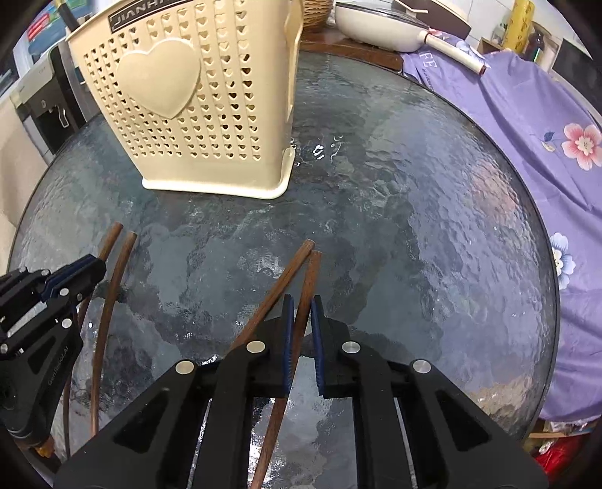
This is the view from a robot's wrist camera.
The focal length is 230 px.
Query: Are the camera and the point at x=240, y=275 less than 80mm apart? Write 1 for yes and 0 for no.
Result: 0
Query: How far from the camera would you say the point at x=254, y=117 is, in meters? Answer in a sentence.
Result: The estimated depth of the point at x=254, y=117 from the camera is 0.109m.
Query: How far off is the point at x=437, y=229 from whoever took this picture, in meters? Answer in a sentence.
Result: The z-distance from the camera to the point at x=437, y=229 is 0.163m.
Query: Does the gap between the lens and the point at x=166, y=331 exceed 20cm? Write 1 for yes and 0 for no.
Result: 0
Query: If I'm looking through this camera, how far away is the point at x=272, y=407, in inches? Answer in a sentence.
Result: The distance from the camera to the point at x=272, y=407 is 4.0in.
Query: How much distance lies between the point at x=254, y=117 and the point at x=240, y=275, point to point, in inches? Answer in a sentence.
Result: distance from the point at x=254, y=117 to the point at x=240, y=275 is roughly 3.7in
